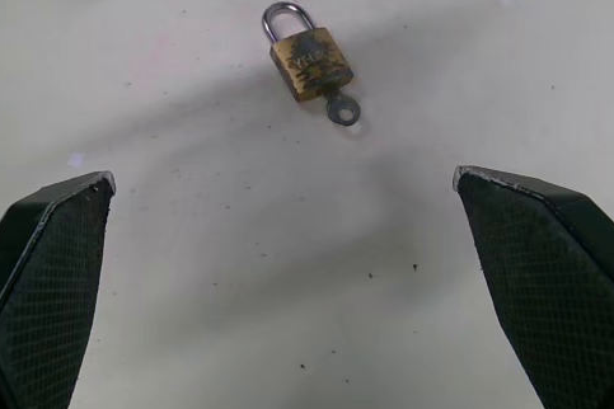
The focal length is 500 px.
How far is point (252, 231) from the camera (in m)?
0.157
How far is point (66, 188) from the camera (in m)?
0.086
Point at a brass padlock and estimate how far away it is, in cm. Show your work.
Position in the image: (308, 59)
Edge pixels: (285, 79), (338, 49)
Span in the image = √((338 - 285)² + (79 - 49)²) = 61 px
Physical span ≈ 2.1 cm
Distance = focal length · physical span / span in the image = 500 · 2.1 / 61 = 17.2 cm
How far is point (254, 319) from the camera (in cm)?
14.5
